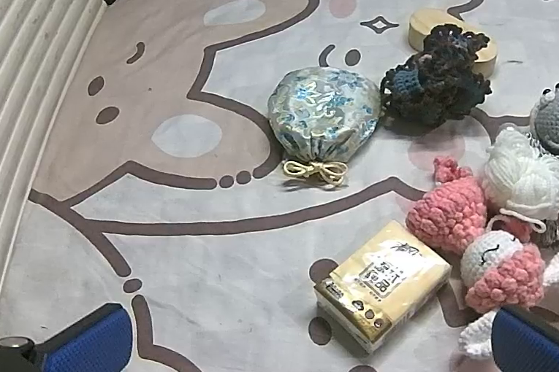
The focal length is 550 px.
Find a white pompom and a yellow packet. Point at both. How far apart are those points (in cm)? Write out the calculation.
White pompom: pixel (525, 181), depth ≈ 33.9 cm
Yellow packet: pixel (383, 283), depth ≈ 33.7 cm
Difference across the image ≈ 11.5 cm
Depth difference = 33.9 - 33.7 = 0.2 cm
Distance = √(difference across the image² + depth difference²) = √(11.5² + 0.2²) = 11.5 cm
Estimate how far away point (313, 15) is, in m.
0.538
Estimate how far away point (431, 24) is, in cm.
48.4
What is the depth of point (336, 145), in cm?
40.8
